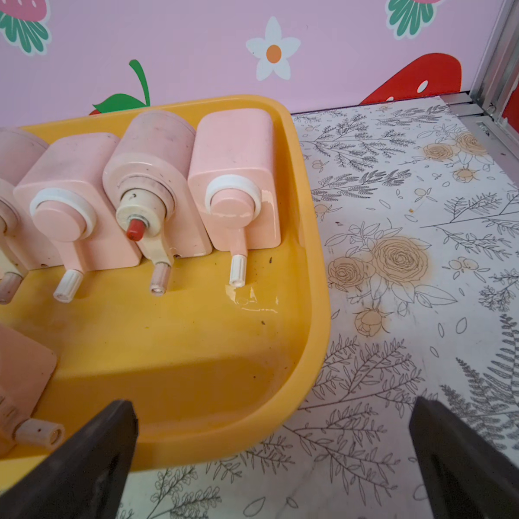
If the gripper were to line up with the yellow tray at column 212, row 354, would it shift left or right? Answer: left
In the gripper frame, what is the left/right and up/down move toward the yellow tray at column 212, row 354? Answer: 4.0cm to the left; 5.0cm down
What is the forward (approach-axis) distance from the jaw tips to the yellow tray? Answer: 7.8cm
